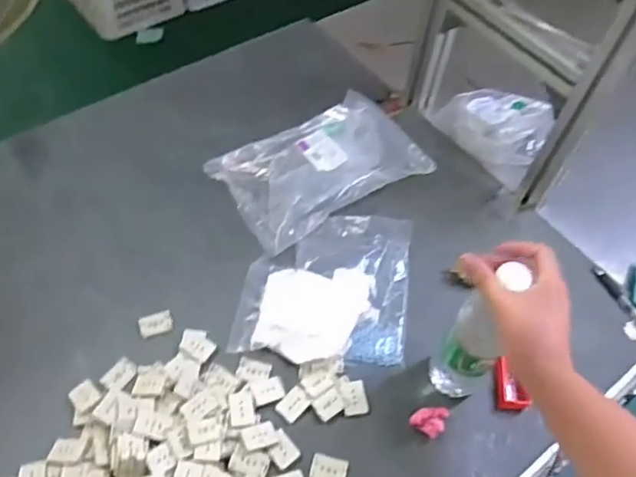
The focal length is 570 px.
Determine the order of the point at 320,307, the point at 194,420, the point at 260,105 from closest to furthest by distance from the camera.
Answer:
the point at 194,420, the point at 320,307, the point at 260,105

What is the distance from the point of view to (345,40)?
1056 mm

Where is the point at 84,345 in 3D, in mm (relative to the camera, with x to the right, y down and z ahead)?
(-279, 128, 687)

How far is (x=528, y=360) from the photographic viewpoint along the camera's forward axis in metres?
0.462

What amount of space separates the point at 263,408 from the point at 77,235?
34.1cm

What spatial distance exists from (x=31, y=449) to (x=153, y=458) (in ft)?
0.474

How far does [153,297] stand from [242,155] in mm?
230

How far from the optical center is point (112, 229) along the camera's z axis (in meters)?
0.768

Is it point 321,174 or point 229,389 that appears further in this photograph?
point 321,174

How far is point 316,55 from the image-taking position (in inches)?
38.49

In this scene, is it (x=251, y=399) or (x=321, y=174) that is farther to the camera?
(x=321, y=174)

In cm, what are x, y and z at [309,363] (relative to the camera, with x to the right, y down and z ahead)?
(-1.0, 14.6, 67.1)

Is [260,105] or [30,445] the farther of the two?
[260,105]

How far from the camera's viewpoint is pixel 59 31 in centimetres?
186.3

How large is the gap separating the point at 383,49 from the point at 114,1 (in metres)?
1.294

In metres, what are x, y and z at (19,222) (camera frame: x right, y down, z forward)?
(-0.390, -0.022, 0.752)

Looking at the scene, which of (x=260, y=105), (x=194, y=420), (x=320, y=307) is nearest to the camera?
(x=194, y=420)

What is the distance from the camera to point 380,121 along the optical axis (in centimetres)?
83.9

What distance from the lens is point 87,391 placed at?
2.087 feet

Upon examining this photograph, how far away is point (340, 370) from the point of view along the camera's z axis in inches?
26.17

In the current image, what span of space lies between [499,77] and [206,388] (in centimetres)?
56.0

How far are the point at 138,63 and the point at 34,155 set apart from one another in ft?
4.616

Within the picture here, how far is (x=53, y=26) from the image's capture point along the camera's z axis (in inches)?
72.18
